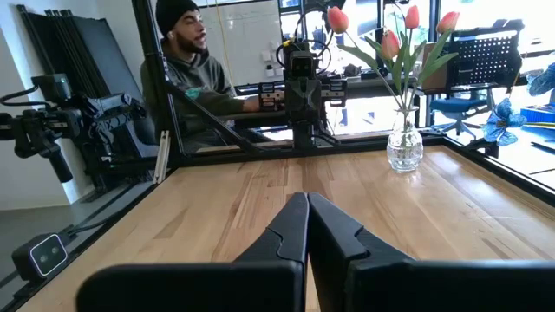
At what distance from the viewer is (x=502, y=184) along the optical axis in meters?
0.518

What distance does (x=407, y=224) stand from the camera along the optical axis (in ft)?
1.421

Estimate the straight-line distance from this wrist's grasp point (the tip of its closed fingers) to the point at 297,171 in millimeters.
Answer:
580

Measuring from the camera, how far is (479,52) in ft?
6.857

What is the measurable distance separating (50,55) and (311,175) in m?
3.016

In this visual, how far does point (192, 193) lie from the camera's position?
61.8 centimetres

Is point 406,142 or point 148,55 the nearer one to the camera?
point 406,142

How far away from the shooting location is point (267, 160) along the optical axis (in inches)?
30.82

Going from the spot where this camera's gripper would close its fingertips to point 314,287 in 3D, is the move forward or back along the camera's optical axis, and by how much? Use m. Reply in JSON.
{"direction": "forward", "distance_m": 0.219}

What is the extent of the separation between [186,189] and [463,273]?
2.159ft

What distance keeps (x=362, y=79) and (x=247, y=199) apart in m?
0.792

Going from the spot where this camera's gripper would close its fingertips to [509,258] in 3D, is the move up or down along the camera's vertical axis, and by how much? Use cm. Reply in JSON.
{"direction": "down", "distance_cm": 10.7}

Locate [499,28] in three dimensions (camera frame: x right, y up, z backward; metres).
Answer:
(1.599, 0.950, -2.068)

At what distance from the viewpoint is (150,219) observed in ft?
1.718

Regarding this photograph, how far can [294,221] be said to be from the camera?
0.078m

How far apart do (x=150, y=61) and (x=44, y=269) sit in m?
0.510

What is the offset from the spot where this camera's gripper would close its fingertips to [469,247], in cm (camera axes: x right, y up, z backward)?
(23.4, -10.2, -25.9)

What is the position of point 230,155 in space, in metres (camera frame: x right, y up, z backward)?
(-0.151, 0.002, -0.795)

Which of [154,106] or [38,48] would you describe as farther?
[38,48]

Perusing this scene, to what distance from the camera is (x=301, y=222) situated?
0.257 ft

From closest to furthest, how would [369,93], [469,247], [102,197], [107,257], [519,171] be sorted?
[469,247] → [107,257] → [519,171] → [369,93] → [102,197]

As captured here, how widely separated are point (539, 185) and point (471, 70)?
2058mm

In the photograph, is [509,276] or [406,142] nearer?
[509,276]

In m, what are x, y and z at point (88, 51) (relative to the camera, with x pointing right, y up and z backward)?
(-1.901, 1.015, -2.701)

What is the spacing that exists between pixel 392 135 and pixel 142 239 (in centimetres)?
53.5

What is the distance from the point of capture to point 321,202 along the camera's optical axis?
94 millimetres

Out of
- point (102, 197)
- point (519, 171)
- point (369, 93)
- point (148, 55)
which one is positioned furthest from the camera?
point (102, 197)
